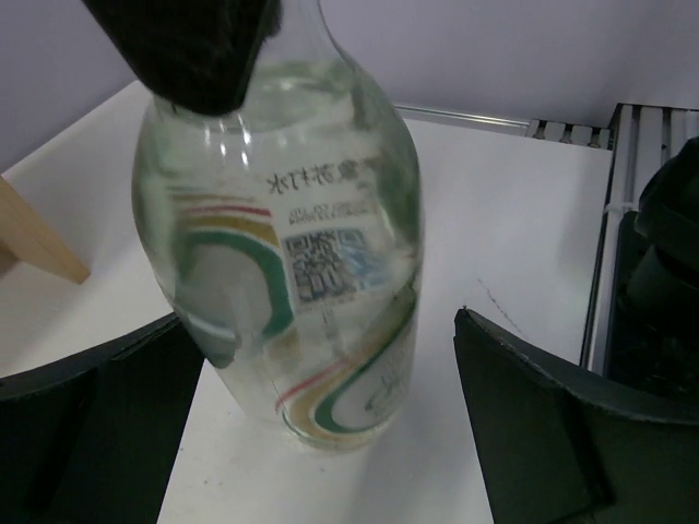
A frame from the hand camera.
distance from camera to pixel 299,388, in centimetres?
10.3 centimetres
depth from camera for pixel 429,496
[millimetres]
260 millimetres
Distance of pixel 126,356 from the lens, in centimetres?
9.6 centimetres
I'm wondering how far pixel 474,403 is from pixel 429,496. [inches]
6.6 inches
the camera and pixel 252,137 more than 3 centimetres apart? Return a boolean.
true
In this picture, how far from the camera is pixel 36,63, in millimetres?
573 millimetres
